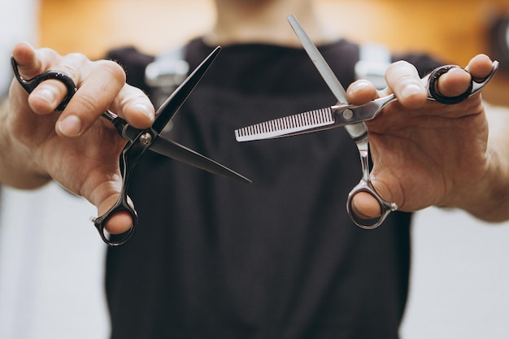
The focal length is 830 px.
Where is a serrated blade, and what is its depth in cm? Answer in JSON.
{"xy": [288, 125], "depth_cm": 53.4}
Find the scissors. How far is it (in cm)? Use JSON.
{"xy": [347, 120], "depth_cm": 52.6}
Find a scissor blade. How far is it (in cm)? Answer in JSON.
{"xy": [193, 158], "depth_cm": 53.5}
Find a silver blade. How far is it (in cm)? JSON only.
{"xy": [325, 74], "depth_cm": 54.3}
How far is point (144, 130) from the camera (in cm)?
51.9
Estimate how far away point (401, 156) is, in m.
0.555
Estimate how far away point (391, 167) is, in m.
0.551
